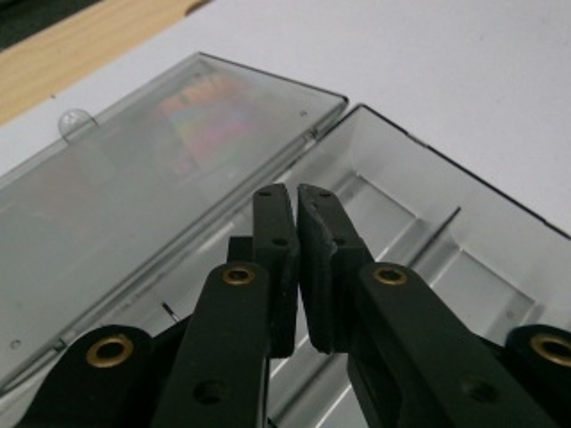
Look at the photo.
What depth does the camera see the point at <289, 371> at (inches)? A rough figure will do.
6 inches.

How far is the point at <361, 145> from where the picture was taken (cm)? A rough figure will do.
19 centimeters.

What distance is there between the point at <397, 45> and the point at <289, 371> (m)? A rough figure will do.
0.22 meters.

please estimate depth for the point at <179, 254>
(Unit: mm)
138 millimeters.

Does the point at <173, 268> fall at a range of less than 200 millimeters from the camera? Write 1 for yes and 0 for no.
1

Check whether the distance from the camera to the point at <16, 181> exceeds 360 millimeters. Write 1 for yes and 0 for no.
0

